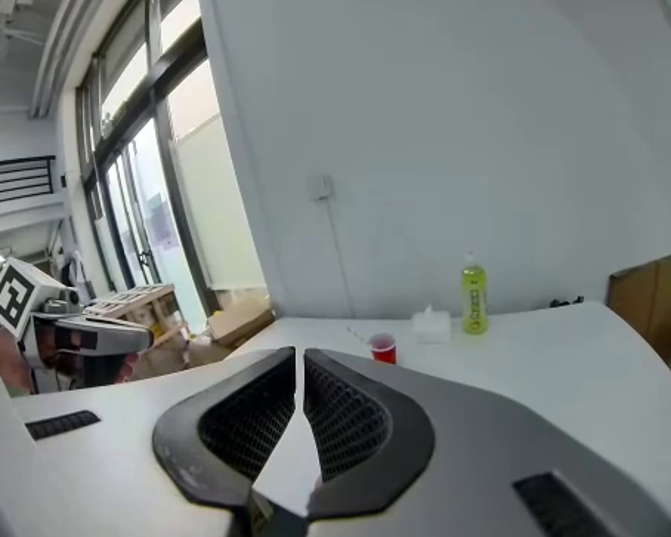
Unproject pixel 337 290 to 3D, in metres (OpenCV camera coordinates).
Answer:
(0.010, 0.089, 0.900)

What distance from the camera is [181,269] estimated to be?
160.1 cm

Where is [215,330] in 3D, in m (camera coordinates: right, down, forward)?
(-0.484, 0.268, 0.835)

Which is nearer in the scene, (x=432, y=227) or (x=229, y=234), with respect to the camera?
(x=432, y=227)

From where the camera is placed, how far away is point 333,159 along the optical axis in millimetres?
735

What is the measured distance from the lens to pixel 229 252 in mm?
1384

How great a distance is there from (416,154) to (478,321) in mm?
518

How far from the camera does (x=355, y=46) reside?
22.18 inches

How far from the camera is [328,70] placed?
24.33 inches

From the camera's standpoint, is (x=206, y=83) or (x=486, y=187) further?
(x=206, y=83)

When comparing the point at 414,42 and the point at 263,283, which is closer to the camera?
the point at 414,42

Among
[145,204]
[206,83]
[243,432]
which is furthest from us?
[145,204]

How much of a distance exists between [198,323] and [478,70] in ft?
7.66

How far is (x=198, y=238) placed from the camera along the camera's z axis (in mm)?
1477

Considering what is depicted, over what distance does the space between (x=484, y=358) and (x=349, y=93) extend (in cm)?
86.6

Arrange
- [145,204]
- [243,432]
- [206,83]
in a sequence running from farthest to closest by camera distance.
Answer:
[145,204], [206,83], [243,432]

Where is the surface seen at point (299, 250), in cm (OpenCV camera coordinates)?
(-14.5, -7.0, 89.3)

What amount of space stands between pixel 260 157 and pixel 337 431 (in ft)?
3.08

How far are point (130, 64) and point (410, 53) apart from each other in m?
2.90

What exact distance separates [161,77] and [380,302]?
7.061 feet

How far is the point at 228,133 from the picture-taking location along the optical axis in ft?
2.59

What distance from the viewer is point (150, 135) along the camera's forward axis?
1297mm

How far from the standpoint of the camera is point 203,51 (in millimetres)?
937
